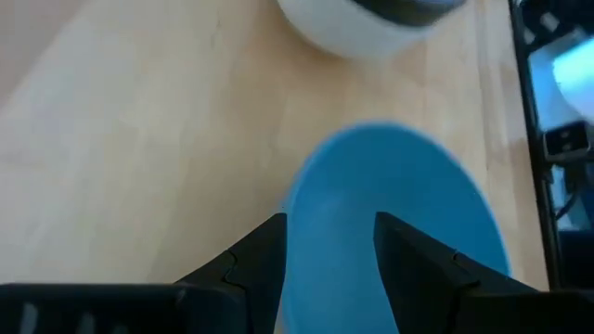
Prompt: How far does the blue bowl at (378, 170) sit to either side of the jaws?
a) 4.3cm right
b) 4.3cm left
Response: a

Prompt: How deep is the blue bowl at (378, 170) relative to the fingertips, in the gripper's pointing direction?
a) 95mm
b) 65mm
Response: a

